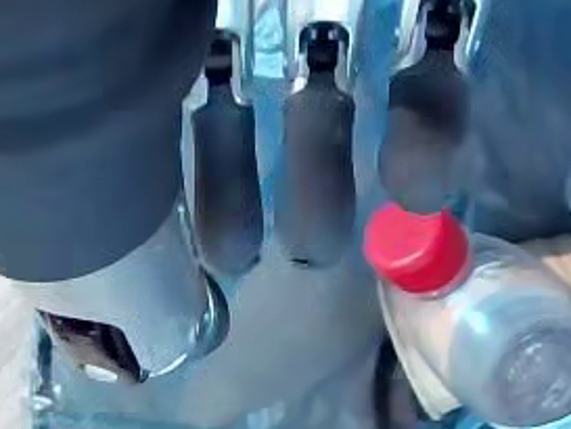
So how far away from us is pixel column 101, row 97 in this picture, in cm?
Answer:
6.5
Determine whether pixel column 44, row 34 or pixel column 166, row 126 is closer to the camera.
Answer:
pixel column 44, row 34
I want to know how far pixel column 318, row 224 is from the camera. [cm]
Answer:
13.7
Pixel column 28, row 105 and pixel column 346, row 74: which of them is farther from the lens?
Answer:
pixel column 346, row 74
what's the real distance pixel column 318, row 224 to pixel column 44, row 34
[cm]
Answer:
9.0
